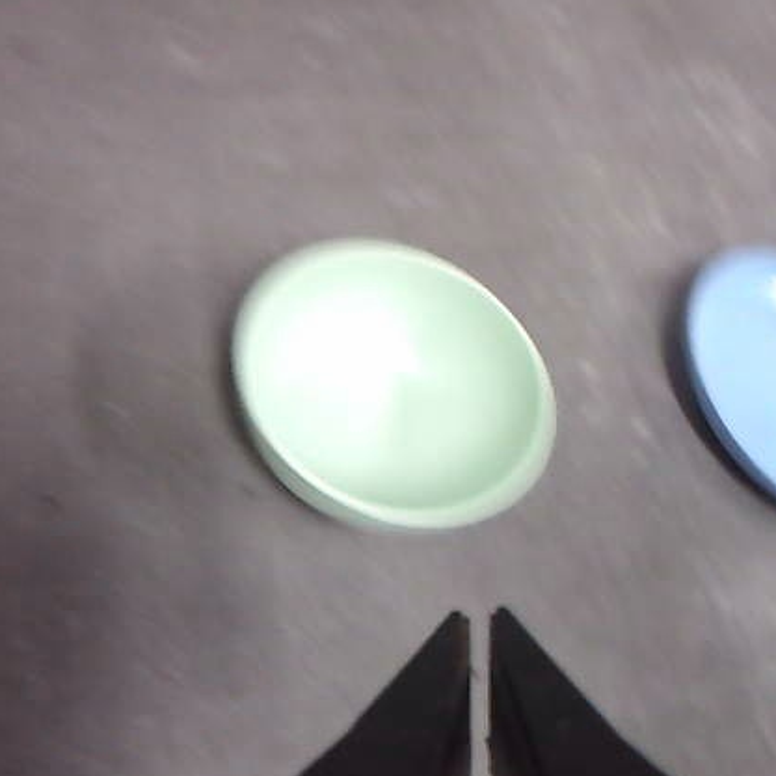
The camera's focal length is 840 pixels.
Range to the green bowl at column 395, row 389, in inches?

15.9 inches.

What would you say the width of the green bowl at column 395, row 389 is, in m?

0.139 metres.

